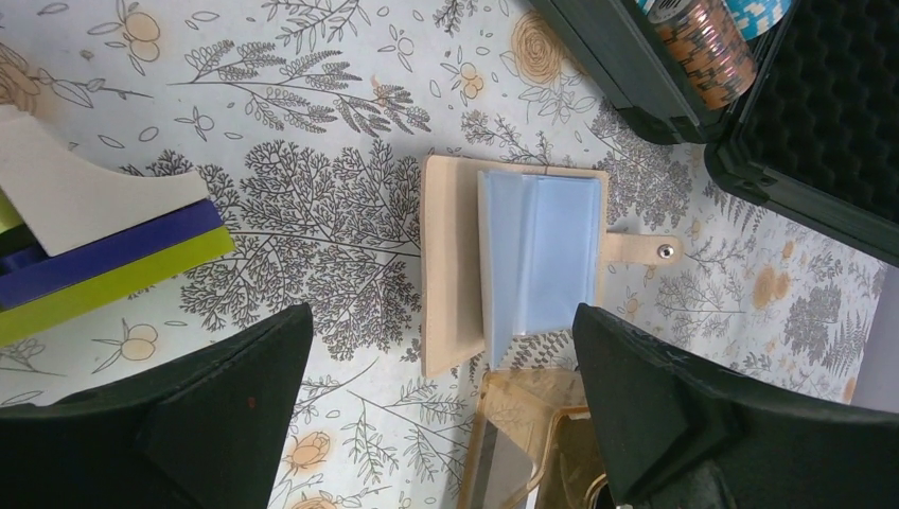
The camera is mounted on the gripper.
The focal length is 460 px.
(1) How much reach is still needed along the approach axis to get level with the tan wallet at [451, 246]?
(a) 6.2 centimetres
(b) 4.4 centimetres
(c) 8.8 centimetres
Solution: (a) 6.2 centimetres
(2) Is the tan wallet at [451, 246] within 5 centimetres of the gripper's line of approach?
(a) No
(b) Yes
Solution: (b) Yes
